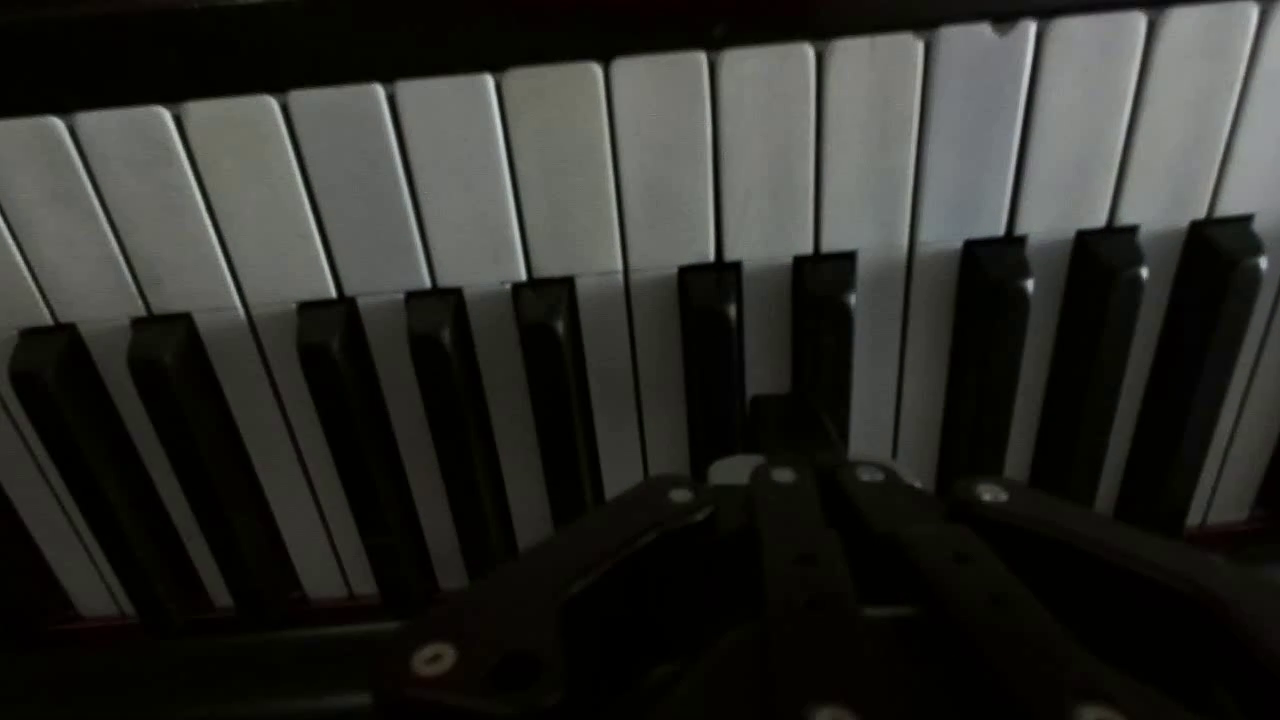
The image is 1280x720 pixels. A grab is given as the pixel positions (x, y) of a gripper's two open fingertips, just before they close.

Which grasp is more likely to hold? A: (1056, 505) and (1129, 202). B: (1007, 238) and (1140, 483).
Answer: A

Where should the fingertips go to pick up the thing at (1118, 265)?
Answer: [[1057, 508], [1107, 201]]

